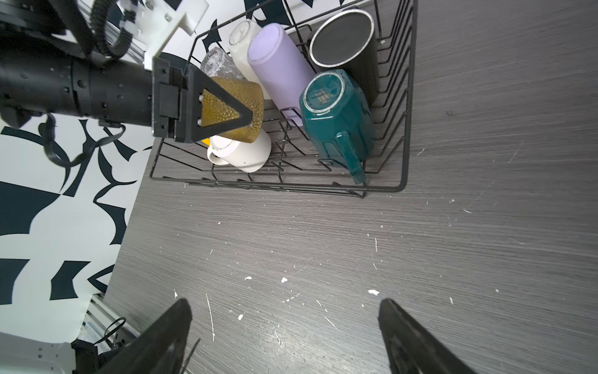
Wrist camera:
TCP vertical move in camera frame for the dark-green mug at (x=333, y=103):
Up.
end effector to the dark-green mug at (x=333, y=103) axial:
17.0 centimeters.
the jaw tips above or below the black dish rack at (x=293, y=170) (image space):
Below.
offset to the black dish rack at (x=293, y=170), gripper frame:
Right 0.8 centimeters, down 5.9 centimeters and forward 30.1 centimeters.
